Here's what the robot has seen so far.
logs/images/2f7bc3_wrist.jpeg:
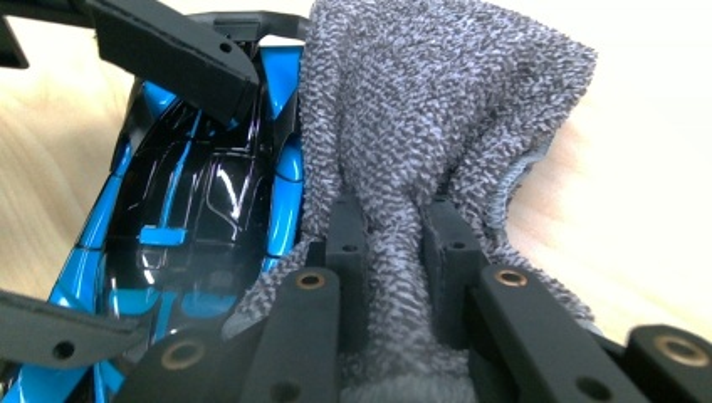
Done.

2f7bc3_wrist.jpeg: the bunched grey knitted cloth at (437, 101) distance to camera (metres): 0.084
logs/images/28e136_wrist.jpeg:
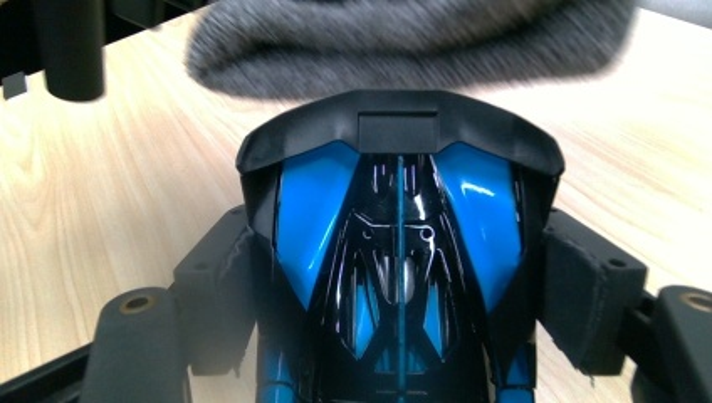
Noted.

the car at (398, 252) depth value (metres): 0.079
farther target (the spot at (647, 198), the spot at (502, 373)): spot at (647, 198)
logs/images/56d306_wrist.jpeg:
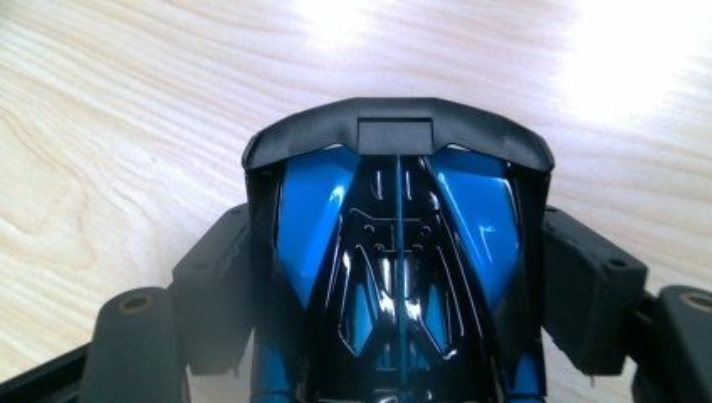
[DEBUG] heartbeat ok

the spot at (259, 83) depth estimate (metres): 0.174
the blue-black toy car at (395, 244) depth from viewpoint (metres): 0.073
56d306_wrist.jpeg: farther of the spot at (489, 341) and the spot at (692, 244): spot at (692, 244)
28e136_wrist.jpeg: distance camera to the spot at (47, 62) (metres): 0.159
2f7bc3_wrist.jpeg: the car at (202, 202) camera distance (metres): 0.096
